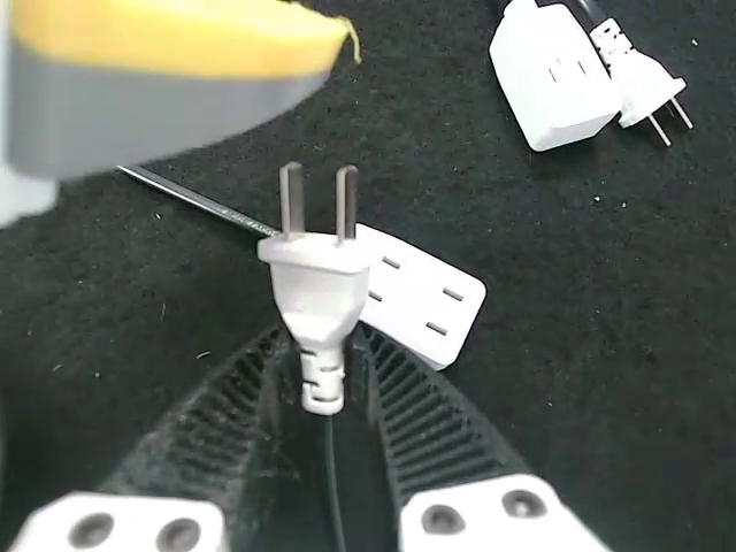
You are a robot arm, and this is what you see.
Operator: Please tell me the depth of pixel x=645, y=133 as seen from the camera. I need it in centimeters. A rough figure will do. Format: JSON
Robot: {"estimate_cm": 20}
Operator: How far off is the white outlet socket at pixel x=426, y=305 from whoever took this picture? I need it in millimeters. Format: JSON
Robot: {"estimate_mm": 152}
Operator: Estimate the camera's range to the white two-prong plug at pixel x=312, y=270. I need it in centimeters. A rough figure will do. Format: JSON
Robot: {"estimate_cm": 12}
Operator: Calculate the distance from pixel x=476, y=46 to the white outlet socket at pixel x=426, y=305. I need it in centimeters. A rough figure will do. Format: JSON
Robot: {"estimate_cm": 11}
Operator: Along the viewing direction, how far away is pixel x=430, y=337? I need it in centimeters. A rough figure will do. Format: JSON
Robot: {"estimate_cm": 15}
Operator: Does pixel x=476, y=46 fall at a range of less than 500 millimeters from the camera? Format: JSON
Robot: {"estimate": true}
